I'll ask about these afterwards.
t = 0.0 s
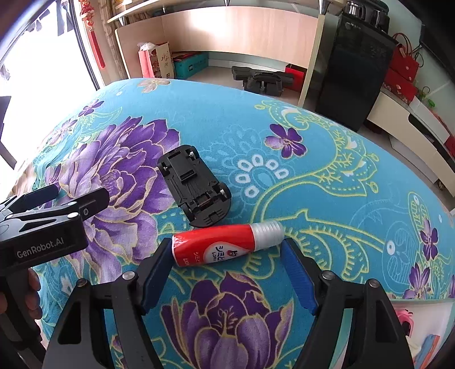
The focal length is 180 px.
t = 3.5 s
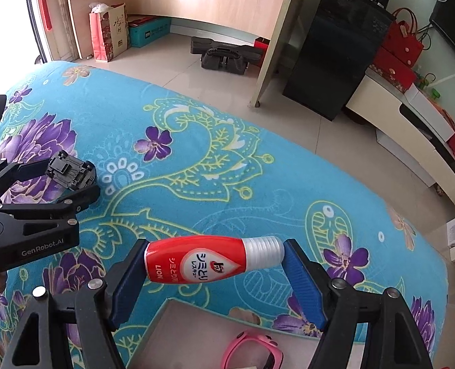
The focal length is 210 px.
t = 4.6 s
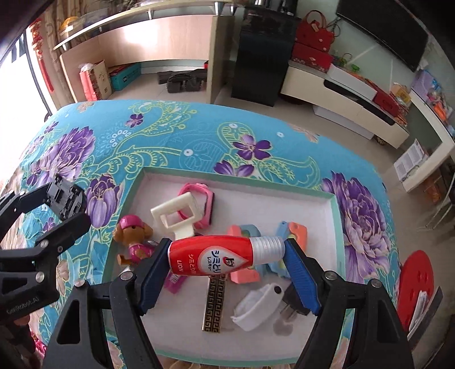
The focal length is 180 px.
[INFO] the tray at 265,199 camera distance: 9.7 in.
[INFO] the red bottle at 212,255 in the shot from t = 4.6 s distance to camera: 3.8 in.
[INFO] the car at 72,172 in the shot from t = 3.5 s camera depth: 6.5 in.
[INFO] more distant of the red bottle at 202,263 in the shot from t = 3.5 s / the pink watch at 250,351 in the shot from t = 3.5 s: The pink watch.
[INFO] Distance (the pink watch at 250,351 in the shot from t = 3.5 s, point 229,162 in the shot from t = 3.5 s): 7.4 in.
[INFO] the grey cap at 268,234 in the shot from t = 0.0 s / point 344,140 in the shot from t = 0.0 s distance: 6.2 in.
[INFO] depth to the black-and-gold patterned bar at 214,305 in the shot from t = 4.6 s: 6.3 in.
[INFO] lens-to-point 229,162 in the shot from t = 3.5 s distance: 8.6 in.
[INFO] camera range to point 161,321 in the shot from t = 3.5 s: 5.4 in.
